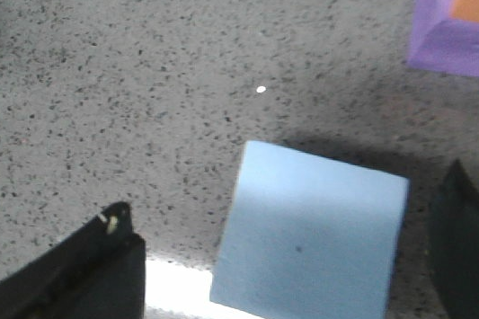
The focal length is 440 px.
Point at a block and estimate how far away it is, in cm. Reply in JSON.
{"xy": [312, 238], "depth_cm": 15.4}
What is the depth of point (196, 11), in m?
0.243
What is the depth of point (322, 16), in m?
0.236
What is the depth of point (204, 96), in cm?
23.2
